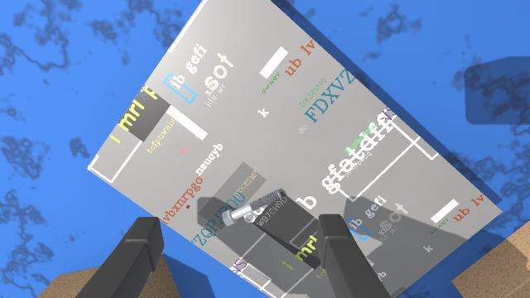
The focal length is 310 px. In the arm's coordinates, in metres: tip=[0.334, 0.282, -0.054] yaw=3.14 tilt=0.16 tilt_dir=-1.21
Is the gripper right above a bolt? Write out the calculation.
Bolt: pixel (249, 208)
Going straight down, the gripper lands at: (246, 199)
Gap right in the picture ≈ 0.003 m
Gap up in the picture ≈ -0.002 m
Picture right, in the arm's axes = (cos(yaw), sin(yaw)) = (cos(3.14), sin(3.14)) = (-1.000, 0.002)
Picture up, in the arm's axes = (-sin(yaw), cos(yaw)) = (-0.002, -1.000)
Move = gap right × picture right + gap up × picture up = 0.003 × (-1.000, 0.002) + (-0.002) × (-0.002, -1.000) = (-0.003, 0.002) m
Target = tip + move = (0.334, 0.282) + (-0.003, 0.002) = (0.331, 0.284) m
Distance to move = √((-0.003)² + 0.002²) = 0.004 m
Lined up (within 0.02 m)? 0.004 < 0.02, so yes
